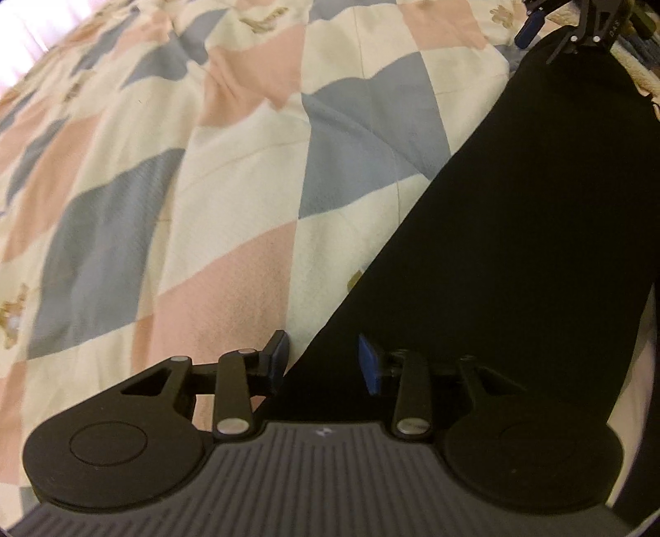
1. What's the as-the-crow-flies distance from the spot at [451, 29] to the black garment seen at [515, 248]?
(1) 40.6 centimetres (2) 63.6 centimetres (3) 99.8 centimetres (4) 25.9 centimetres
(4)
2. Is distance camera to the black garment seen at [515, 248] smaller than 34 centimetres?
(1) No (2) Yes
(2)
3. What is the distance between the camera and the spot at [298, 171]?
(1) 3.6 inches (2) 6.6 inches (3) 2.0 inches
(2)
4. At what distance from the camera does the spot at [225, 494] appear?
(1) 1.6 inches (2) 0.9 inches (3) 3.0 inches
(1)
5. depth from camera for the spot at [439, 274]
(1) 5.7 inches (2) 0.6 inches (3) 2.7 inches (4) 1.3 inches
(1)
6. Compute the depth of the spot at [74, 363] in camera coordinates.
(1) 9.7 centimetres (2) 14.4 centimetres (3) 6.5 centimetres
(2)
